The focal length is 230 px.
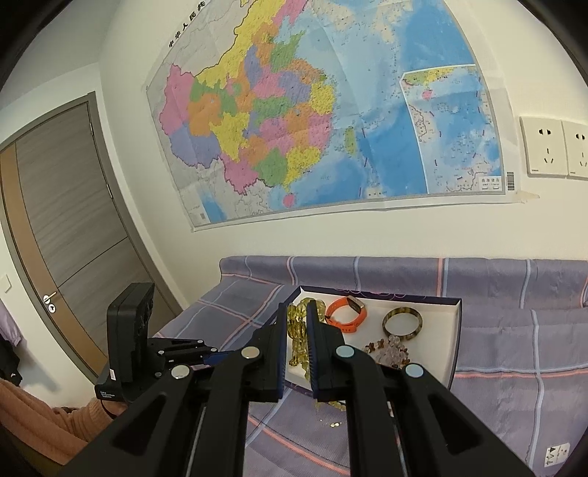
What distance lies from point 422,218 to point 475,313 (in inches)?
6.95

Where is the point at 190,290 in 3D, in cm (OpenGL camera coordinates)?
(-63.2, -22.0, -125.4)

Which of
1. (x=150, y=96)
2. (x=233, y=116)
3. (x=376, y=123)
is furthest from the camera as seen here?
(x=150, y=96)

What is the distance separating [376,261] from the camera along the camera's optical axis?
0.404m

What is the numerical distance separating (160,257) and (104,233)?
1.472ft

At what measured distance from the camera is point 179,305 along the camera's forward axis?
1.463m

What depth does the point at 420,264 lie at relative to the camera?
34.7 cm

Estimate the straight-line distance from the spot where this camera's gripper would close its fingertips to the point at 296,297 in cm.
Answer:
30.5

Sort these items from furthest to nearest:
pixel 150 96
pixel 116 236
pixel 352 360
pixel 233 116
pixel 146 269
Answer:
pixel 146 269 → pixel 116 236 → pixel 150 96 → pixel 233 116 → pixel 352 360

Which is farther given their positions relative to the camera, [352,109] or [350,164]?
[350,164]

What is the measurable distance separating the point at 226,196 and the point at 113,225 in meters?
1.101

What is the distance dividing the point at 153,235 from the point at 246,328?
115.0cm

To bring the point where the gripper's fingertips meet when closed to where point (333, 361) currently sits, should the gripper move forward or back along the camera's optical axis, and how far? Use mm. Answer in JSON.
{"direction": "back", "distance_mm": 57}

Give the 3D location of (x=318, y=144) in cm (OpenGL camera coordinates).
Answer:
(4.1, 19.2, -36.0)

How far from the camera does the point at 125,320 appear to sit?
13.2cm

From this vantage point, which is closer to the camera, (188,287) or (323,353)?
(323,353)

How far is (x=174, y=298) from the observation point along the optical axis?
1436 millimetres

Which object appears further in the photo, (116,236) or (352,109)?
(116,236)

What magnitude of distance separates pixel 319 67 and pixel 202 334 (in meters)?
0.564

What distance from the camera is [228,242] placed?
70.2 cm

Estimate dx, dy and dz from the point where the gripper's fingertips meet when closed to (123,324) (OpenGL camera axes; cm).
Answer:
(-13.4, -1.8, -0.1)

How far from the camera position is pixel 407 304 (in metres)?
0.311

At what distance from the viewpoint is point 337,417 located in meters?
0.212

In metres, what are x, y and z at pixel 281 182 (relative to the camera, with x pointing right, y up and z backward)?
(-0.029, 0.149, -0.453)

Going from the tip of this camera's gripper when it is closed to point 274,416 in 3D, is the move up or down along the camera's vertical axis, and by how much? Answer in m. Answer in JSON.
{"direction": "down", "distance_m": 0.177}

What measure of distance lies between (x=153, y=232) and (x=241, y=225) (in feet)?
2.999

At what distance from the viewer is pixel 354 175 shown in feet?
1.172
